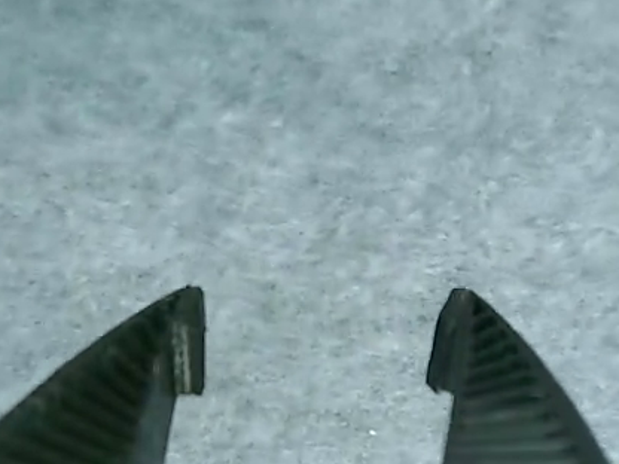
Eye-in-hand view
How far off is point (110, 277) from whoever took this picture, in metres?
0.183 m
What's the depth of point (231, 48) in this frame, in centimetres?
15.5 cm
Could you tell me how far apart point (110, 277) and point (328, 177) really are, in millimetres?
66 mm
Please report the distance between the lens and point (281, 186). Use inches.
6.8 in
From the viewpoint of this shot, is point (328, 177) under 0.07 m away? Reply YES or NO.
NO
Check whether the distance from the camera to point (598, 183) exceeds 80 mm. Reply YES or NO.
YES
